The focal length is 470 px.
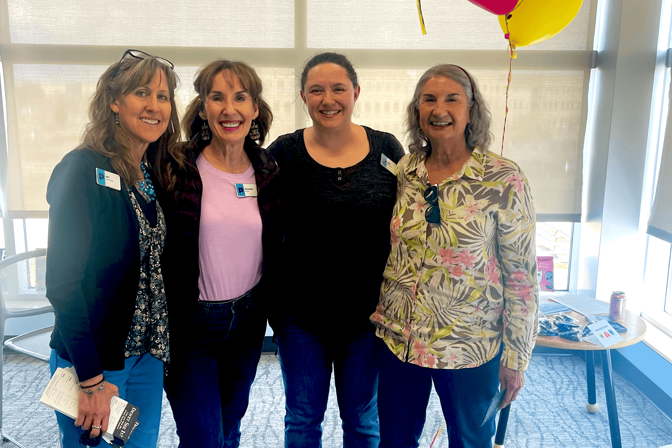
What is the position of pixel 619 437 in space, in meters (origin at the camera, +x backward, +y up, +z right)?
(-2.23, -1.02, 1.35)

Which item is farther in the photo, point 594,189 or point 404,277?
point 594,189

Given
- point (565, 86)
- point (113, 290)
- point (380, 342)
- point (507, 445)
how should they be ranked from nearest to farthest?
1. point (113, 290)
2. point (380, 342)
3. point (507, 445)
4. point (565, 86)

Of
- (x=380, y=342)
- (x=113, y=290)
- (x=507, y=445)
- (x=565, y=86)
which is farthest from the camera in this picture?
(x=565, y=86)

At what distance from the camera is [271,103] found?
10.5 ft

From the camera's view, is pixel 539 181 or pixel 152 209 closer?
pixel 152 209

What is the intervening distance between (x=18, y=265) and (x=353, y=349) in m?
1.98

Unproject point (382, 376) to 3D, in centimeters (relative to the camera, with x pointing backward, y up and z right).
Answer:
(-162, -53, 16)

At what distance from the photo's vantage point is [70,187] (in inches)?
48.6

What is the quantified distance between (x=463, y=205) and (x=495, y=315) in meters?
0.36

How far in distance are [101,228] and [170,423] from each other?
1722 millimetres

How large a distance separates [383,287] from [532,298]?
47cm

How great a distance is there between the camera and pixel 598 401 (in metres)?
2.79

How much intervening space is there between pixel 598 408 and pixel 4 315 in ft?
10.6

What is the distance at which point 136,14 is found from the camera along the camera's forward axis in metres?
3.03

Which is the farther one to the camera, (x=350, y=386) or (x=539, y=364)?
(x=539, y=364)

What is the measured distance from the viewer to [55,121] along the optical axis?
3.10m

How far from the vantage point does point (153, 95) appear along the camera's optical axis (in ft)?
4.79

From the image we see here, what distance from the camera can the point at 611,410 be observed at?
226 cm

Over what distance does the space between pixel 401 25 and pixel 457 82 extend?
1.83 meters

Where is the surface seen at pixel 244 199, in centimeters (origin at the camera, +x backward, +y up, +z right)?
(-159, 8, -31)

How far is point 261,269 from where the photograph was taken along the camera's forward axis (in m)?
1.65

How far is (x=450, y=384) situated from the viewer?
1480mm
